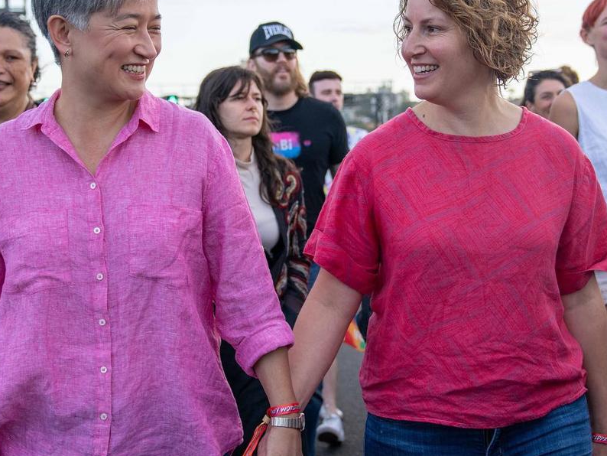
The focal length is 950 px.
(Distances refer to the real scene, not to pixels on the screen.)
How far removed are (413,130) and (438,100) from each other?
10 centimetres

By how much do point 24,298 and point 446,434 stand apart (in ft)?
3.55

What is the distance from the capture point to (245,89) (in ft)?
13.7

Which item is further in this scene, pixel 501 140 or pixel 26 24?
pixel 26 24

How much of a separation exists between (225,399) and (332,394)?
375 cm

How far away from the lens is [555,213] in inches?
95.7

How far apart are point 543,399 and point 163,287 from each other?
994 millimetres

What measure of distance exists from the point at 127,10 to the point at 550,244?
1.18 metres

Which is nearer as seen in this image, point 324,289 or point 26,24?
point 324,289

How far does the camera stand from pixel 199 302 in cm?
229

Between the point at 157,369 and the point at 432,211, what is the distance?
780 millimetres

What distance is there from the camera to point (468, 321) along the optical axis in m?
2.37

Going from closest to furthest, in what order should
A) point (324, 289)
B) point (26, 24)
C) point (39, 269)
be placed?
point (39, 269), point (324, 289), point (26, 24)

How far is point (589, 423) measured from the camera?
2.53 meters

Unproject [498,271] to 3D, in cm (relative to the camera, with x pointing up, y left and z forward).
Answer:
(-11, -48, 236)

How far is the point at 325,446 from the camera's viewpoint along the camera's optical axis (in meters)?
5.82

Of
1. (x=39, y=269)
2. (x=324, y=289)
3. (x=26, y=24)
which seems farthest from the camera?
(x=26, y=24)

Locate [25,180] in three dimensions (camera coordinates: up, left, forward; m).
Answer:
(0.11, 0.65, 2.21)

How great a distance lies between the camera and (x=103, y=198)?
2182 mm

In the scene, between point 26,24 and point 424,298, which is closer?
point 424,298

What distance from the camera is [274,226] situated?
4.00 meters

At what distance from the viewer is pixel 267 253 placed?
13.1ft

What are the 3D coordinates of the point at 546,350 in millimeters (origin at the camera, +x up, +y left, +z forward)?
(-308, -613, 2413)
